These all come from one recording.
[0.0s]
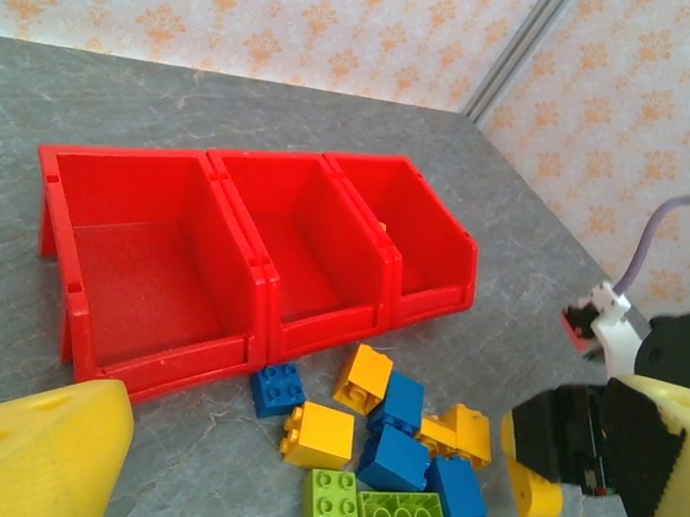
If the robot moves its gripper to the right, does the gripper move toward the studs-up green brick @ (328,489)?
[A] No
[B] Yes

A

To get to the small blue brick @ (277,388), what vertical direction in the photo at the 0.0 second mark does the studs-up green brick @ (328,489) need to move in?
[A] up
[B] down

A

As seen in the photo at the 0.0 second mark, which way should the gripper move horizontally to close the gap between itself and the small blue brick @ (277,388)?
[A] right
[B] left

B

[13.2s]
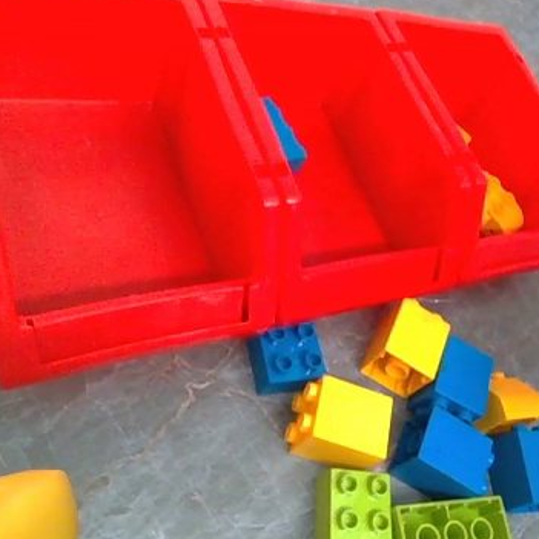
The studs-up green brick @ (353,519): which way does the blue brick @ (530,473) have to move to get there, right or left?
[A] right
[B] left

B

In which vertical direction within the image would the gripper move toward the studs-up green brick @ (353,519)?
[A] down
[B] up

A

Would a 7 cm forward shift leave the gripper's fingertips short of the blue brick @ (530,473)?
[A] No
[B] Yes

B

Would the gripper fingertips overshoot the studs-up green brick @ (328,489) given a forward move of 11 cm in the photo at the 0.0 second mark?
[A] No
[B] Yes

A

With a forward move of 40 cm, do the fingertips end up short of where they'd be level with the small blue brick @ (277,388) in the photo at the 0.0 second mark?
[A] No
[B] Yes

A

